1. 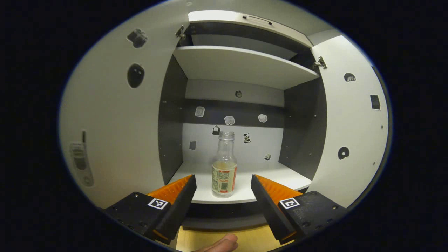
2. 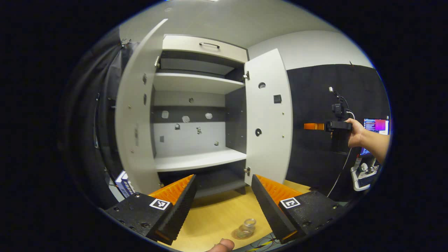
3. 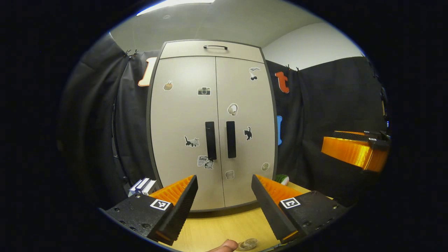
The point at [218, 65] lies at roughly 39.0 centimeters from the camera.
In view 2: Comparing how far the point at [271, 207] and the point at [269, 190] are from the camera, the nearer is the point at [271, 207].
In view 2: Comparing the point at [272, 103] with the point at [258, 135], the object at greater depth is the point at [258, 135].
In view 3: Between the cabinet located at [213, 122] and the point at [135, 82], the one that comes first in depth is the cabinet located at [213, 122].
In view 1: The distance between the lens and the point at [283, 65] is 26.4 centimeters.
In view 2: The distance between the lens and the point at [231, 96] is 71.2 centimeters.
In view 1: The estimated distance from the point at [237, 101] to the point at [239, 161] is 30.9 centimeters.
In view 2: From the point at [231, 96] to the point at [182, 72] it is 37.9 centimeters.
